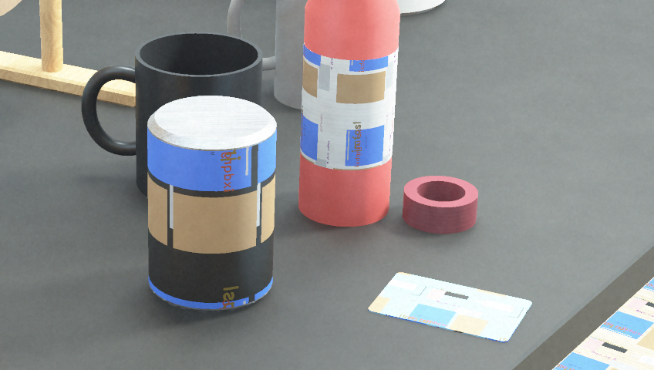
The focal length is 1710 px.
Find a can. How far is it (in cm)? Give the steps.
Pixel: (210, 203)
Edge pixels: (212, 95), (212, 312)
Span in pixels = 312 − 95 = 217 px
Actual span ≈ 12.7 cm
Depth = focal length × actual span ÷ span in pixels = 1710 × 12.7 ÷ 217 = 100.1 cm
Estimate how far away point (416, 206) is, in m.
1.102
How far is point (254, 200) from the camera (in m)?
0.974
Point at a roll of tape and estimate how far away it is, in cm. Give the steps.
Pixel: (439, 204)
Edge pixels: (402, 204), (477, 204)
Span in pixels = 477 − 402 = 75 px
Actual span ≈ 4.8 cm
Depth = focal length × actual span ÷ span in pixels = 1710 × 4.8 ÷ 75 = 109.4 cm
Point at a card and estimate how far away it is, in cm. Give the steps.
Pixel: (451, 307)
Edge pixels: (382, 291), (520, 322)
Span in pixels = √((520 − 382)² + (322 − 291)²) = 141 px
Actual span ≈ 8.6 cm
Depth = focal length × actual span ÷ span in pixels = 1710 × 8.6 ÷ 141 = 104.3 cm
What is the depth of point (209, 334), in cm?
97.5
